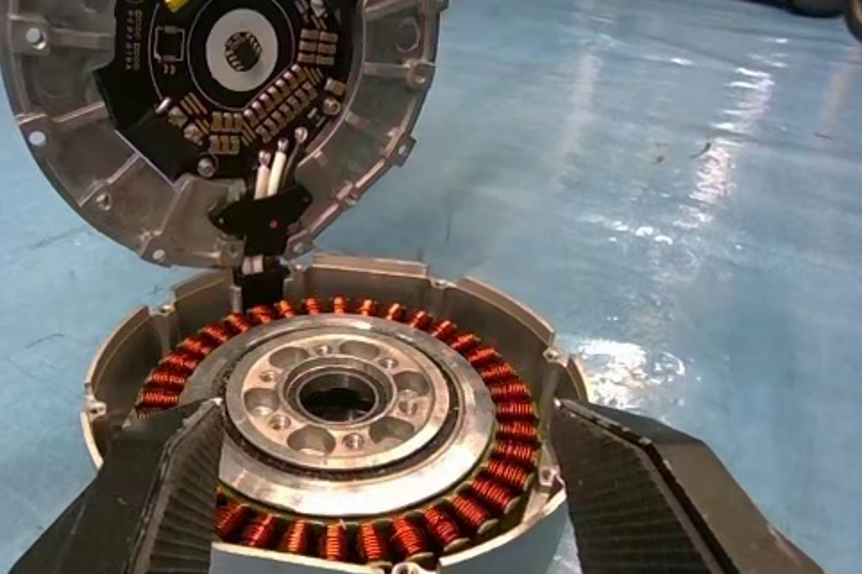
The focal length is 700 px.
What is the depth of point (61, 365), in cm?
18.9
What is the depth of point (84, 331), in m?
0.201
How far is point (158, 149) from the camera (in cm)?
14.2
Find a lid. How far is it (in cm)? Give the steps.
Position in the image: (176, 61)
Endpoints: (9, 99), (422, 99)
Apparent size = 422 - 9 = 413 px
Actual size ≈ 8.7 cm
Depth = focal length · actual size / apparent size = 700 · 8.7 / 413 = 14.7 cm
